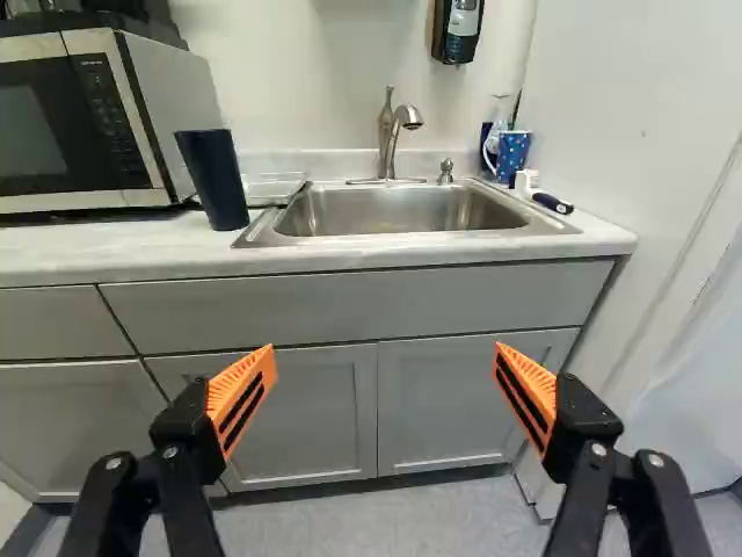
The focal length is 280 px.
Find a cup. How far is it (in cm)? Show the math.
Position in the image: (213, 179)
Opposite edges: (193, 184), (239, 171)
Size in pixels = √((239 − 193)² + (184 − 171)²) = 48 px
True size ≈ 8.1 cm
Depth = focal length × true size / size in pixels = 280 × 8.1 / 48 = 47.2 cm
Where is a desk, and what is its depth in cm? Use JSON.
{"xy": [117, 246], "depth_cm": 48.7}
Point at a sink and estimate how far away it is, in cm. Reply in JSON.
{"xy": [388, 211], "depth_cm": 89.2}
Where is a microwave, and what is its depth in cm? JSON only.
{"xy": [75, 117], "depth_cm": 48.0}
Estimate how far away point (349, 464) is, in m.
0.806
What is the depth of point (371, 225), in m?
0.906
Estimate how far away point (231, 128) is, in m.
0.869
